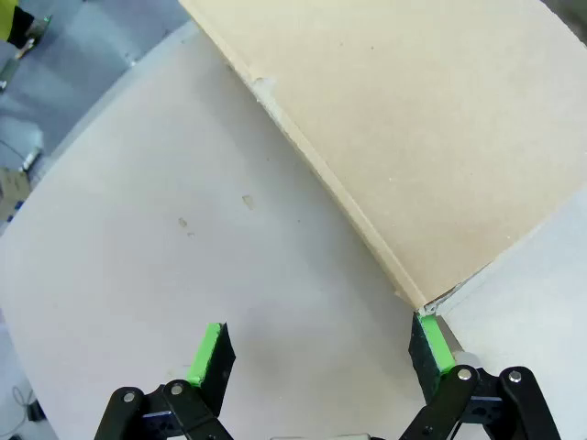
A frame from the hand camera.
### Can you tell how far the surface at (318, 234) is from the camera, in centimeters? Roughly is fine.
About 24 cm

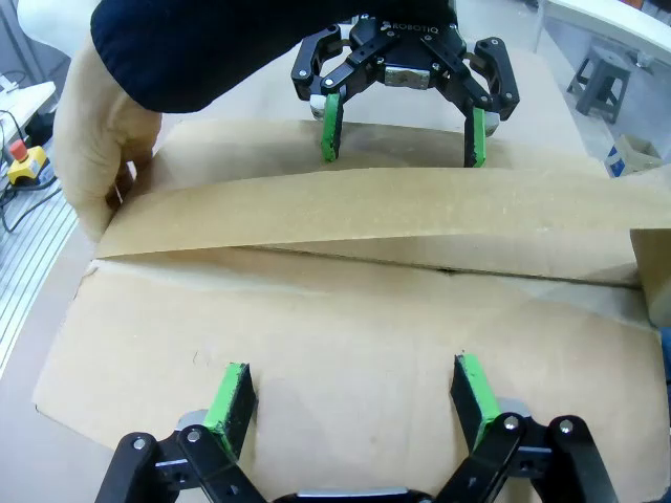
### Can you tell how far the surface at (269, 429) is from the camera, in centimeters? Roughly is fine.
About 15 cm

